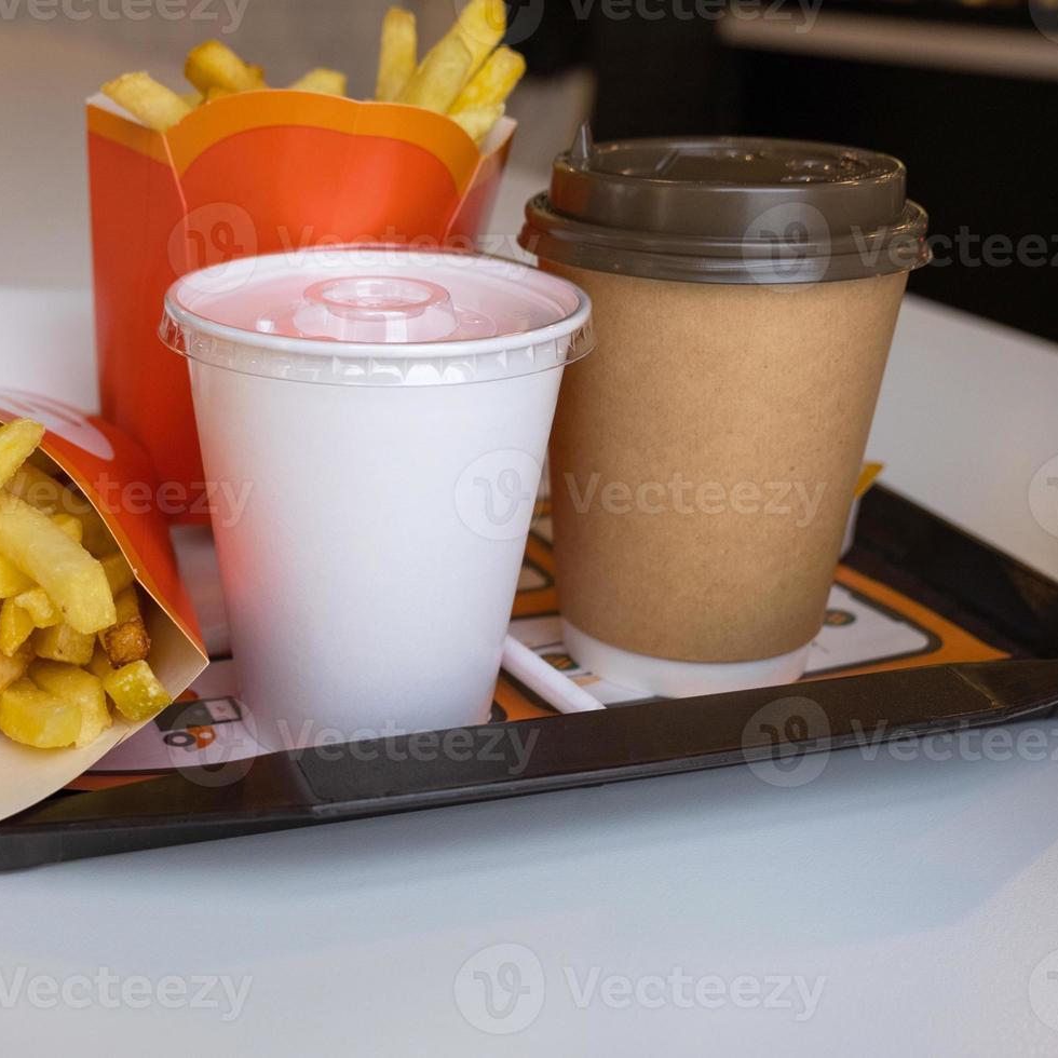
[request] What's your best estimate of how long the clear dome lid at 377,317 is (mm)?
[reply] 87 millimetres
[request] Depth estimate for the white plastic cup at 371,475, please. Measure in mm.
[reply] 380 millimetres
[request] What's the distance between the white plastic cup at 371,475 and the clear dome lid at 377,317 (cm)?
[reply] 3.4 centimetres
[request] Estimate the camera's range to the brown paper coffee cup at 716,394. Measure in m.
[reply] 0.415 metres
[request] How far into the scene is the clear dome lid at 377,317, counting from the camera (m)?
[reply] 0.392 metres
